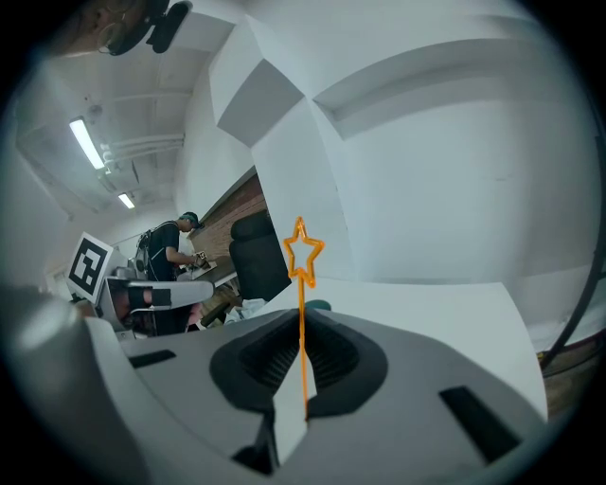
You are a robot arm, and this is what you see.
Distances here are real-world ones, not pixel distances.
straight-line distance the point at (408, 292) to the point at (314, 146): 57.3 cm
straight-line distance the point at (319, 155) to the point at (238, 218): 118.6 cm
straight-line distance the point at (421, 190) to the point at (191, 142): 238.4 cm
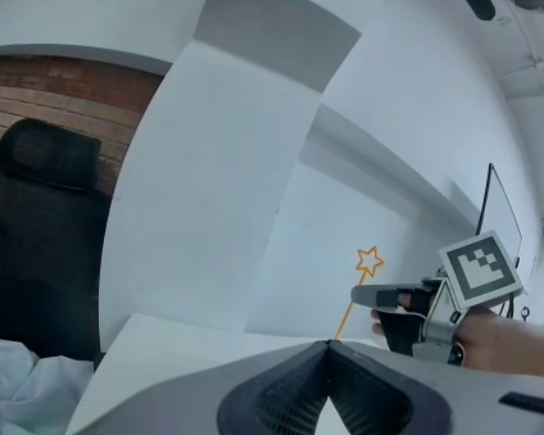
straight-line distance the point at (309, 409) to the point at (144, 295): 53.2 cm
straight-line distance the point at (170, 211) to the point at (450, 270): 53.5 cm
straight-line distance the point at (499, 218) to the point at (408, 303): 116.2 cm
